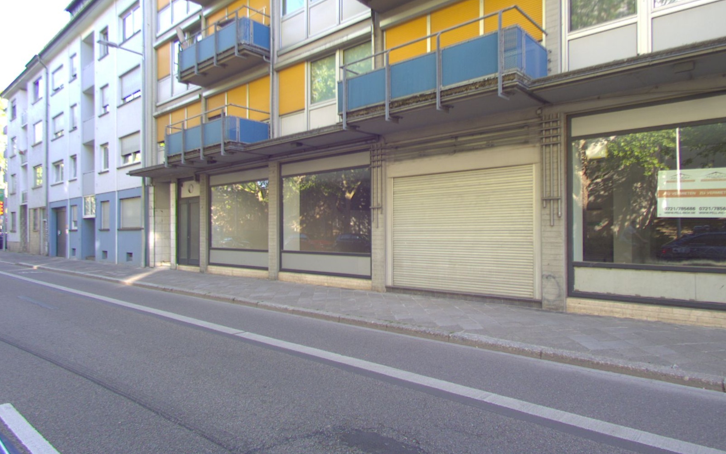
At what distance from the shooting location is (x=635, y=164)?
38.2 ft

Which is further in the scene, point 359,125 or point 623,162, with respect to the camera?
point 623,162

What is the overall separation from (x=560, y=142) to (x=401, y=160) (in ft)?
11.4

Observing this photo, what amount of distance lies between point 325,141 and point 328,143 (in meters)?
0.26

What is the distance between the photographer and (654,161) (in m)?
12.9

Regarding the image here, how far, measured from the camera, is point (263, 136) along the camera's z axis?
42.8ft

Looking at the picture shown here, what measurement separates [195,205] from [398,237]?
9282 millimetres

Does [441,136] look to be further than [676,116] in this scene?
Yes

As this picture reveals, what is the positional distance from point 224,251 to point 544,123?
10.9 meters

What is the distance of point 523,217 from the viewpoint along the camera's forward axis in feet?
27.5

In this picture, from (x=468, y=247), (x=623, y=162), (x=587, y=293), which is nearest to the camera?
(x=587, y=293)

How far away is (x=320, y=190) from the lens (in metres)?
19.8

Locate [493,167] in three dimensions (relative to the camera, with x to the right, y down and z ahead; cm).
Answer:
(252, -112, 873)

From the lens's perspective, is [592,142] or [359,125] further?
[359,125]

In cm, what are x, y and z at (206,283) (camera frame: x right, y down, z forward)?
(-452, 158, 1311)

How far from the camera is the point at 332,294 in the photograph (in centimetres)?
1048

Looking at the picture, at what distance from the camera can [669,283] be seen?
688 cm

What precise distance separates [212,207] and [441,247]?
9452mm

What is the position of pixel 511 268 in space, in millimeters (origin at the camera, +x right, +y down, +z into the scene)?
(2798, 756, 8514)

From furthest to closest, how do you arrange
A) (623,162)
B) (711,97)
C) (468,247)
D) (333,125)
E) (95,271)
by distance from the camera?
(95,271)
(623,162)
(333,125)
(468,247)
(711,97)

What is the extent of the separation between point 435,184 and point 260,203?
952 cm

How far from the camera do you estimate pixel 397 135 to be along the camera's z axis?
1019cm

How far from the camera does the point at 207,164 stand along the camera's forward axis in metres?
13.9
